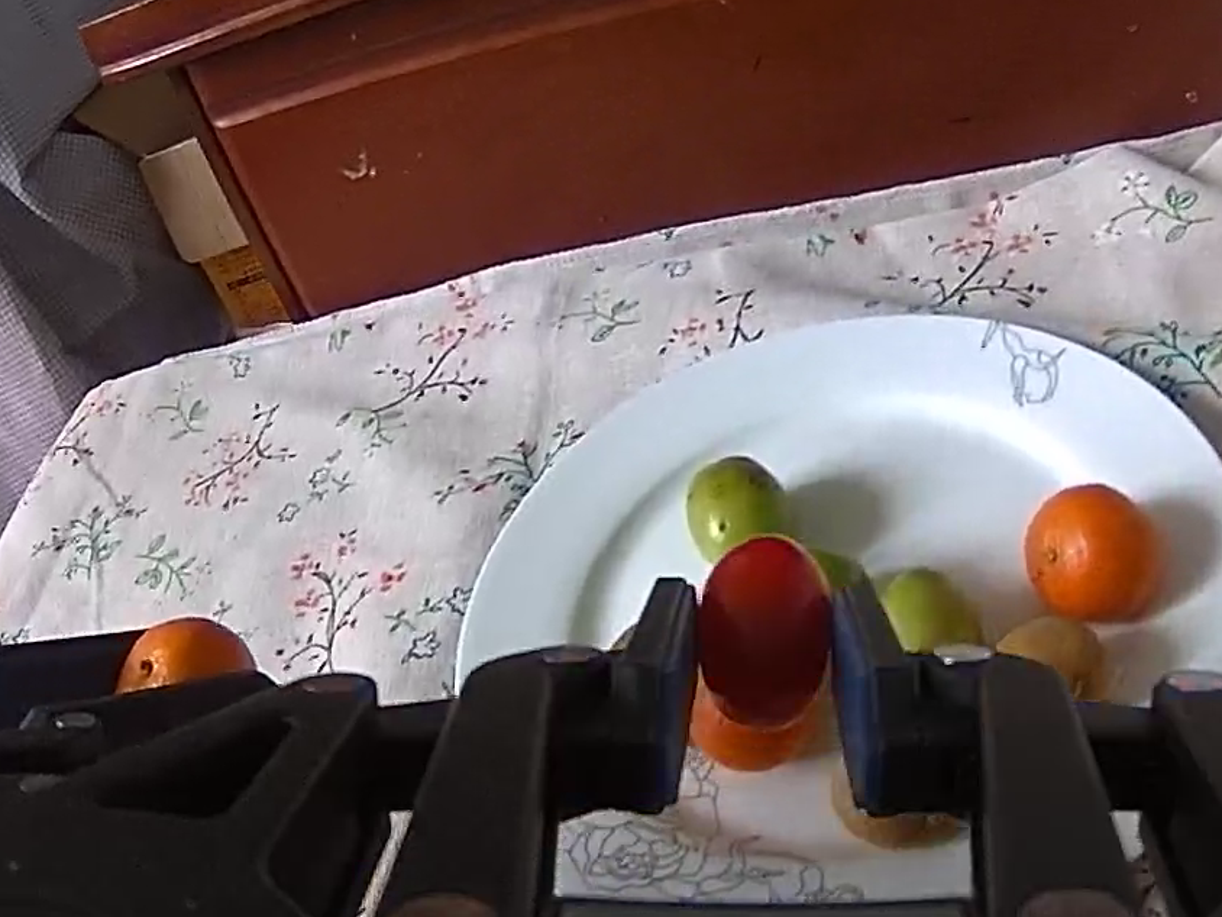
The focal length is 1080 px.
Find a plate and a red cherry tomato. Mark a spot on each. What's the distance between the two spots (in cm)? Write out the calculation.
Plate: pixel (912, 441), depth: about 30.8 cm
Red cherry tomato: pixel (768, 597), depth: about 13.7 cm
Offset in the image plane: about 4.4 cm
Depth offset = 30.8 - 13.7 = 17.1 cm
Straight-line distance = sqrt(offset in the image plane^2 + depth offset^2) = sqrt(4.4^2 + 17.1^2) = 17.7 cm
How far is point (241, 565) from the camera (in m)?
0.345
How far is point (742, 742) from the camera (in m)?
0.228
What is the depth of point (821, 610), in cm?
13.8
